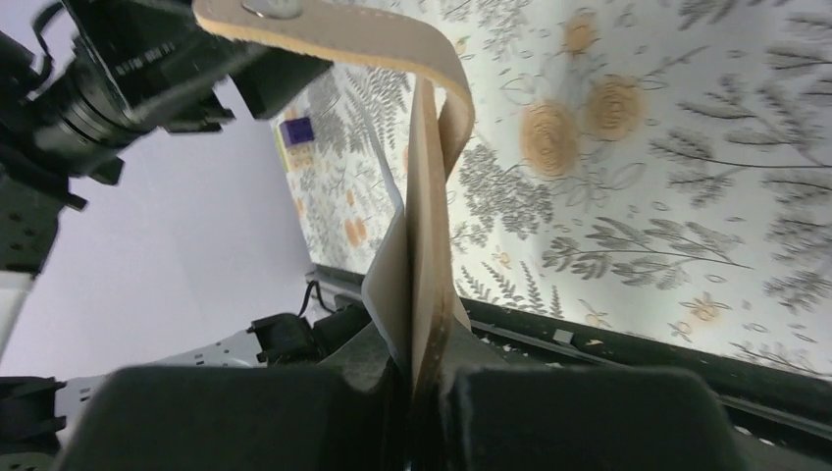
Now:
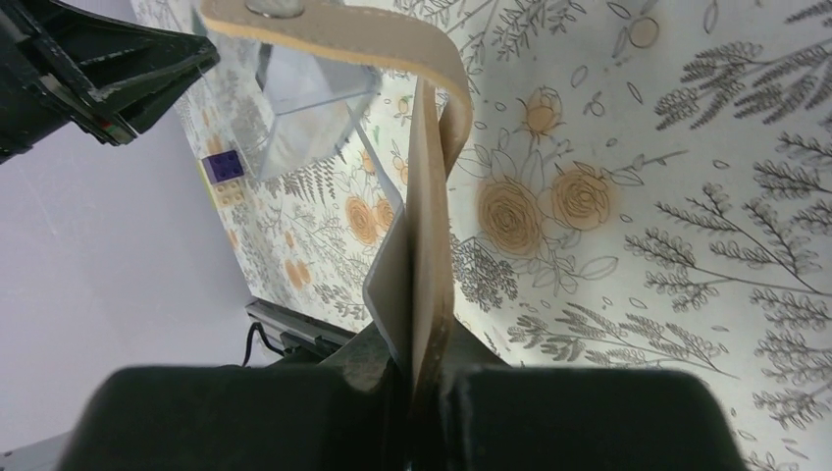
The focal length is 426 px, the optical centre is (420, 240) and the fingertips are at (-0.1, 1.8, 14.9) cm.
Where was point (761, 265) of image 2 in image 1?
[772, 147]
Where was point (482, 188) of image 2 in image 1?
[525, 115]
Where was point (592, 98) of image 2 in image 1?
[624, 11]
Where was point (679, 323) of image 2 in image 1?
[698, 220]
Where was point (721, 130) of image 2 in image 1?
[737, 21]
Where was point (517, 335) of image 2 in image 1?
[551, 258]
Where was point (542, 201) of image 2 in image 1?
[577, 119]
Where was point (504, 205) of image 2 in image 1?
[544, 129]
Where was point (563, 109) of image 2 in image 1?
[599, 25]
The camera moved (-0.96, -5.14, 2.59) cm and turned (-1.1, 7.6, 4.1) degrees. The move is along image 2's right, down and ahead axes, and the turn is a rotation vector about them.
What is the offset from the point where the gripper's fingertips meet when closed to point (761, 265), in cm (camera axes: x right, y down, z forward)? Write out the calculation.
In image 1: (772, 147)
Lens distortion: small
Without the rotation = (772, 147) rotated by (1.1, -7.6, -4.1) degrees = (680, 126)
Disparity in y = 126 - 265 = -139 px
Pixels from centre = 126 - 240 = -114 px
Depth = (focal length * move down - pixels from centre * move ahead) / disparity = (426 * (-5.14) - (-114) * 2.59) / (-139) = (-2189.64 - (-295.26)) / (-139) = -1894.38 / (-139) = 13.6 cm
Right of the camera: about 11.1 cm
Down from the camera: about 0.8 cm
Offset = (right, down, depth) - fingertips = (11.1, 0.8, 13.6) - (-0.1, 1.8, 14.9) = (11.2, -1.0, -1.3) cm
If I closed now, would that point be between the fingertips? no
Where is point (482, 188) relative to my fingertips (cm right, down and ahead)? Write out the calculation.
In image 1: (525, 115)
Lens distortion: small
Without the rotation = (525, 115) rotated by (1.1, -7.6, -4.1) degrees = (458, 104)
Disparity in y = 104 - 188 = -84 px
Pixels from centre = 104 - 240 = -136 px
Depth = (focal length * move down - pixels from centre * move ahead) / disparity = (426 * (-5.14) - (-136) * 2.59) / (-84) = (-2189.64 - (-352.24)) / (-84) = -1837.4 / (-84) = 21.9 cm
Right of the camera = (x - centre x) * depth / focal length = (482 - 420) * 21.9 / 426 = 3.2 cm
Down from the camera = (y - centre y) * depth / focal length = (188 - 240) * 21.9 / 426 = -2.7 cm
Offset = (right, down, depth) - fingertips = (3.2, -2.7, 21.9) - (-0.1, 1.8, 14.9) = (3.3, -4.5, 7.0) cm
If I closed now, would that point be between the fingertips? no
